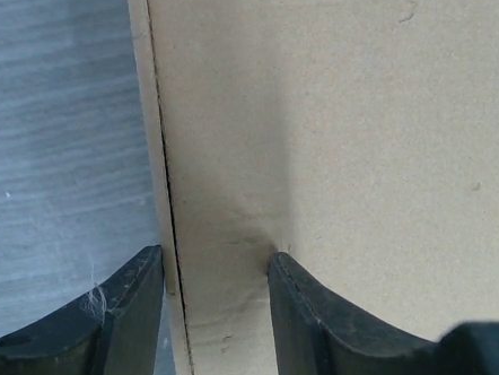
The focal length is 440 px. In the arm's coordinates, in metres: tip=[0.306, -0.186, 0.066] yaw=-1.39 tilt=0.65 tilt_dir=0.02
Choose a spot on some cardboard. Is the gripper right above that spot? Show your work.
Cardboard: pixel (367, 94)
Going straight down, the gripper lands at: (204, 223)
Gap right in the picture ≈ 0.064 m
Gap up in the picture ≈ 0.052 m
Picture right, in the arm's axes = (cos(yaw), sin(yaw)) = (cos(-1.39), sin(-1.39)) = (0.180, -0.984)
Picture up, in the arm's axes = (-sin(yaw), cos(yaw)) = (0.984, 0.180)
Move = gap right * picture right + gap up * picture up = 0.064 * (0.180, -0.984) + 0.052 * (0.984, 0.180) = (0.063, -0.054) m
Target = tip + move = (0.306, -0.186) + (0.063, -0.054) = (0.369, -0.240) m
Distance to move = sqrt(0.063^2 + (-0.054)^2) = 0.083 m
Lined up (within 0.02 m)? 0.083 >= 0.02, so no
